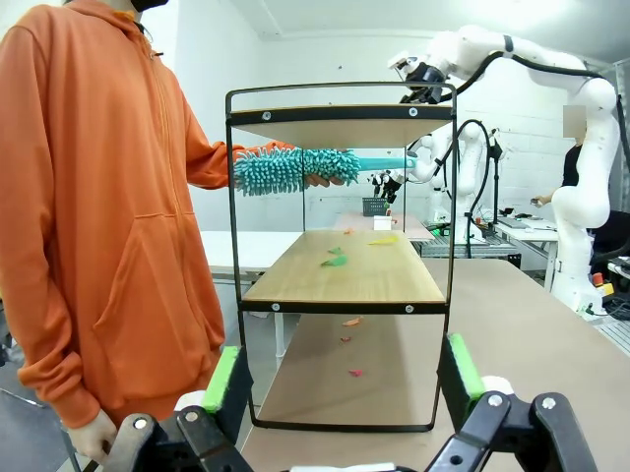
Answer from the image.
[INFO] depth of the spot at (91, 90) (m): 0.348
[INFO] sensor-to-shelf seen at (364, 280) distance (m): 0.385
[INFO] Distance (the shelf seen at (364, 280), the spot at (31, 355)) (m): 0.403
